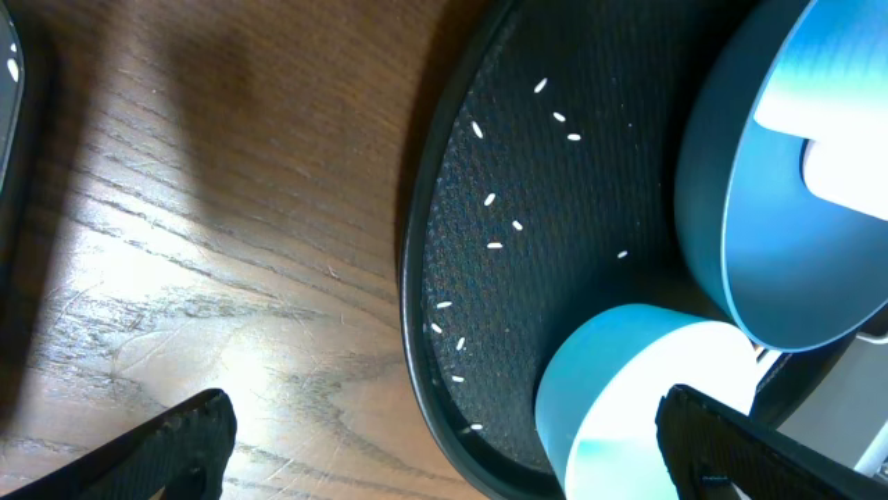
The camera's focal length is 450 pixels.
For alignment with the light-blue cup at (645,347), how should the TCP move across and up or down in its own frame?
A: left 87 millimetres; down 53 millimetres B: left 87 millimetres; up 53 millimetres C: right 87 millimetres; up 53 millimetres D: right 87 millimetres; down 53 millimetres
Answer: D
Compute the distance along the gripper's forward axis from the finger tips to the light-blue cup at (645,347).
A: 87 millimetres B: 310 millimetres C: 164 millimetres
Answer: A
